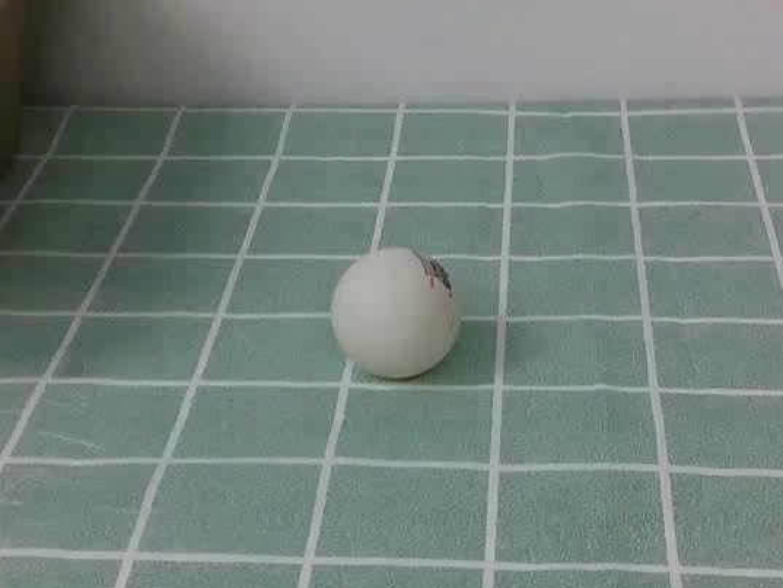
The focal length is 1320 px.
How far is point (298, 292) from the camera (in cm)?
46.5
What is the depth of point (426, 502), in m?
0.371
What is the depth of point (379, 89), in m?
0.592
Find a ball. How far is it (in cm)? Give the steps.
Location: (397, 314)
Edge pixels: (370, 251), (419, 375)
Apparent span = sqrt((419 - 370)**2 + (375 - 251)**2) = 133 px
Physical span ~ 4.2 cm
Distance = focal length * physical span / apparent span = 1320 * 4.2 / 133 = 41.7 cm
